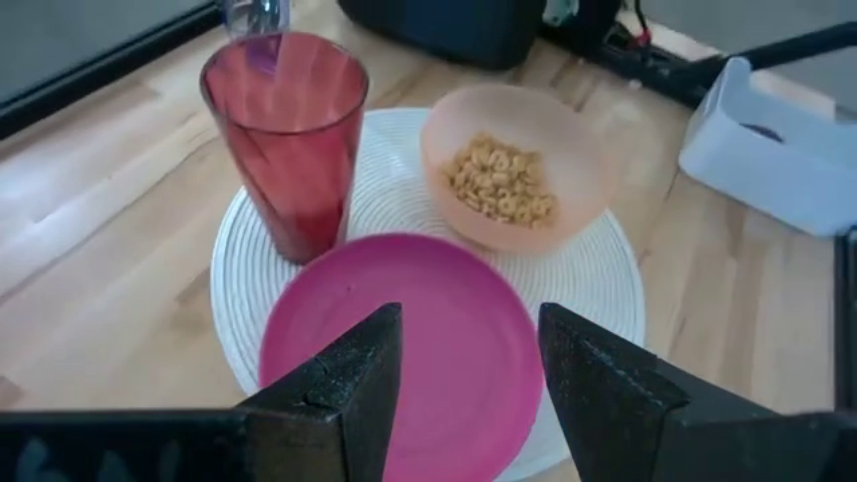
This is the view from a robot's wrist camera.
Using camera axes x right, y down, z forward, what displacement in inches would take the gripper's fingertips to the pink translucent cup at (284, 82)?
[-4.1, -4.9, 6.6]
